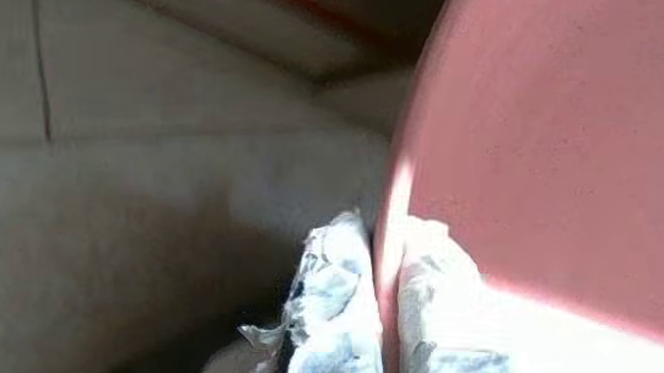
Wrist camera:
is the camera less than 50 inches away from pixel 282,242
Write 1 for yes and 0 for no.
1

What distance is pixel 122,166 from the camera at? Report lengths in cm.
63.6 centimeters

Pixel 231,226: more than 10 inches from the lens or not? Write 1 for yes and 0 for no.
1

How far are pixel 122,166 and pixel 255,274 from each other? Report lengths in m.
0.145 meters

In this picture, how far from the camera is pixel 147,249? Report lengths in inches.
25.4 inches

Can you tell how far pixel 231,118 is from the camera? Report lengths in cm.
67.2 centimeters

